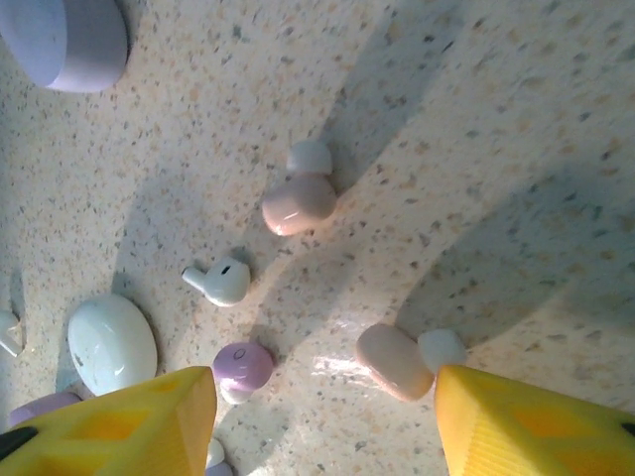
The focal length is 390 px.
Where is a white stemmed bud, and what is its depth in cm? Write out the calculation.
Location: (220, 282)
Edge pixels: (213, 264), (225, 306)
Size in the image = √((225 − 213)² + (306 − 264)²) = 44 px
True size ≈ 1.5 cm
Distance from the camera = focal length × true size / size in the image = 390 × 1.5 / 44 = 13.3 cm
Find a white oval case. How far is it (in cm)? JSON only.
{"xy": [110, 341], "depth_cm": 15.9}
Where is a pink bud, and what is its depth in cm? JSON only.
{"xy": [297, 203], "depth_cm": 10.1}
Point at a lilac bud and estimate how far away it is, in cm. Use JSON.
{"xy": [244, 365], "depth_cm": 12.7}
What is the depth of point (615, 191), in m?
0.075
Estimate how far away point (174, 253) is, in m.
0.154
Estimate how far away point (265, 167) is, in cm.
12.1
